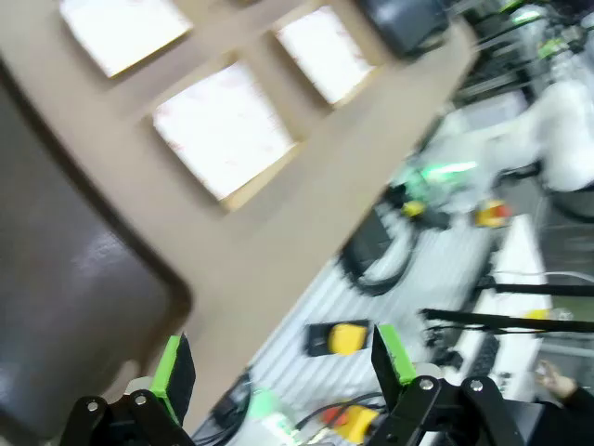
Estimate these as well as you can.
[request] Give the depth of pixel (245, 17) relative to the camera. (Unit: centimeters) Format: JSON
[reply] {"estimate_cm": 39}
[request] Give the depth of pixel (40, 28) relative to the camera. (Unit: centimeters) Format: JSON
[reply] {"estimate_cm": 26}
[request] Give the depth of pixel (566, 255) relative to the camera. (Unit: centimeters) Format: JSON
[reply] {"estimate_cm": 256}
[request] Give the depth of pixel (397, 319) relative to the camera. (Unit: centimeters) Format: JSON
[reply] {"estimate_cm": 71}
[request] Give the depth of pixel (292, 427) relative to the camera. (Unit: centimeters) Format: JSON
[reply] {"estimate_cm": 53}
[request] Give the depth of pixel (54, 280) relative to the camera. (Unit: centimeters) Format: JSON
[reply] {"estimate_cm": 27}
